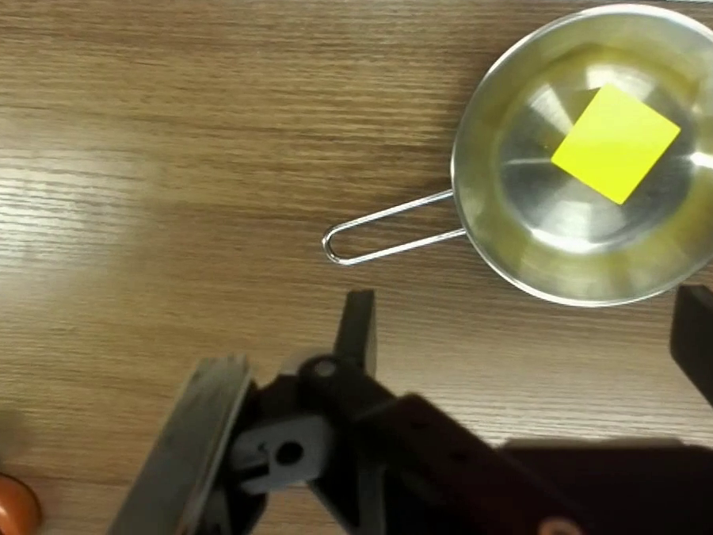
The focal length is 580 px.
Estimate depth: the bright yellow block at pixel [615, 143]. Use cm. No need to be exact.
Estimated at 25 cm.
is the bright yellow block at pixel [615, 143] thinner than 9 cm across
yes
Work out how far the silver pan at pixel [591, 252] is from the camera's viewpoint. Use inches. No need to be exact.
Depth: 12 in.
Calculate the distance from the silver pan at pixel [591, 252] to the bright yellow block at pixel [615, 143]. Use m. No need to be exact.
approx 0.06 m
